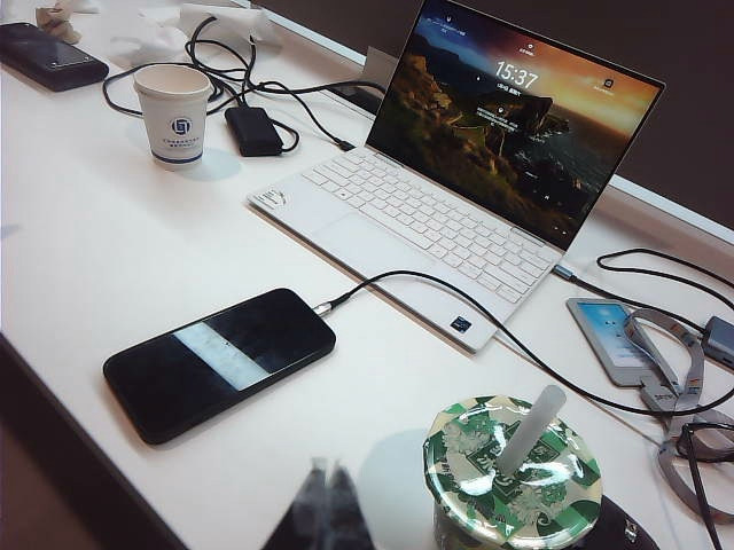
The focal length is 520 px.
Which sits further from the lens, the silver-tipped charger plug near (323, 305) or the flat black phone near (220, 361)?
The silver-tipped charger plug

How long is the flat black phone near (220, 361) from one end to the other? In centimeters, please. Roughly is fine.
16 cm

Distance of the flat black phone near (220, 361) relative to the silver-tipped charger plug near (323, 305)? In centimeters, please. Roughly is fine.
11 cm

